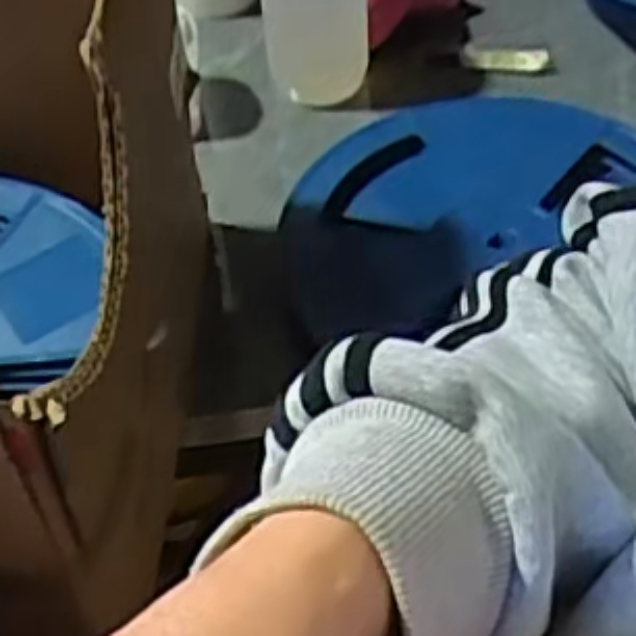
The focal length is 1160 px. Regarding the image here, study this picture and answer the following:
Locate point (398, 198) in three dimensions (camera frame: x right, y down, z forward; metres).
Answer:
(0.065, -0.098, 0.963)

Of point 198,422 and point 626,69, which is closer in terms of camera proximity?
point 198,422

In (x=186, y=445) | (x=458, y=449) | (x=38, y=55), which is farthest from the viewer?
(x=38, y=55)

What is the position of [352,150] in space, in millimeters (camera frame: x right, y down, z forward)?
(28, -139, 971)

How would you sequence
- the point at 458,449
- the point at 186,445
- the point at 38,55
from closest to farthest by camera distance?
the point at 458,449
the point at 186,445
the point at 38,55

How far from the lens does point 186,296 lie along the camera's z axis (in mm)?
883

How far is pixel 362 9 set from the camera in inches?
42.38

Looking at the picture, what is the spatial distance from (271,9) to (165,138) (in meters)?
0.252

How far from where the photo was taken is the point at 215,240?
93.1 centimetres

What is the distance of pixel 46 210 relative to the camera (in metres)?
0.813

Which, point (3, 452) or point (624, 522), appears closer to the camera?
point (624, 522)

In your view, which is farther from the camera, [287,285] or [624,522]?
[287,285]

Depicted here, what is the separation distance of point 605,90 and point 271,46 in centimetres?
30.4

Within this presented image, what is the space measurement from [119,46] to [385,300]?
300 mm

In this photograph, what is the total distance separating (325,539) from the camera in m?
0.251

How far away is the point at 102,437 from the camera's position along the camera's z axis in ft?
2.466

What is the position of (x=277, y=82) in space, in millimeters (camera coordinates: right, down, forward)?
(-39, -223, 1100)

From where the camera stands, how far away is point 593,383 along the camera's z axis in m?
0.342

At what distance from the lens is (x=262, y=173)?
3.397 feet

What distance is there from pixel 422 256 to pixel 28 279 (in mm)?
309

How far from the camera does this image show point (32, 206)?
2.682ft

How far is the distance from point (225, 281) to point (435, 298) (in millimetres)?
166

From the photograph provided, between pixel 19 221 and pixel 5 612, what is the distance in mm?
310
